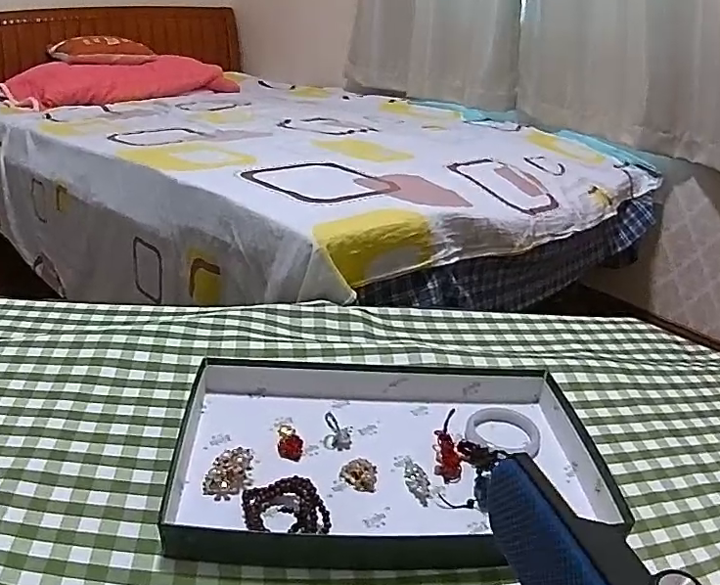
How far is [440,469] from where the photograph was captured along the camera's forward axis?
1.536 feet

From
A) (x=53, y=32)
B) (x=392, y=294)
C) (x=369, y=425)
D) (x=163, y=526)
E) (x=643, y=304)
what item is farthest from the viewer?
(x=53, y=32)

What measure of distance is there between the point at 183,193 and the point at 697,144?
1.516 metres

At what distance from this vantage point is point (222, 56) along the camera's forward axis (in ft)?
9.503

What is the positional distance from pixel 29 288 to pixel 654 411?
183.6 cm

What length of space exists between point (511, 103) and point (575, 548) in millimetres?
2135

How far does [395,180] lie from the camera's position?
3.593 feet

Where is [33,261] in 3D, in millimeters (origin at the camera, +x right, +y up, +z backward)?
(-893, 88, -1491)

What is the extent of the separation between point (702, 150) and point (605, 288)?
594mm

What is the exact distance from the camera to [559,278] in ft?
4.497

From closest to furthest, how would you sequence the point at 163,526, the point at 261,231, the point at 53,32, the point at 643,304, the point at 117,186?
1. the point at 163,526
2. the point at 261,231
3. the point at 117,186
4. the point at 643,304
5. the point at 53,32

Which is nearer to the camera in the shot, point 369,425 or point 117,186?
point 369,425

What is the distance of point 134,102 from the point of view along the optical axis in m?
2.026

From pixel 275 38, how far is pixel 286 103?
0.944 meters

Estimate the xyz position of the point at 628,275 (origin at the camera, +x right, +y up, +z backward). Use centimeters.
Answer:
(91.8, 5.7, -190.5)

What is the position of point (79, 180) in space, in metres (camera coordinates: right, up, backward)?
(-0.596, 0.246, -1.184)

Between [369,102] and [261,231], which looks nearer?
[261,231]

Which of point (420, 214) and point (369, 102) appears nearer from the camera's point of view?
point (420, 214)

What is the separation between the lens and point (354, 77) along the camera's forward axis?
241.2 cm

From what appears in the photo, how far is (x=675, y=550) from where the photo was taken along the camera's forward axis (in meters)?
0.398

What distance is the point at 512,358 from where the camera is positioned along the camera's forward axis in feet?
2.081

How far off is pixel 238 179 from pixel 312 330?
0.401 metres

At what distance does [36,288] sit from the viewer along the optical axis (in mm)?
1769
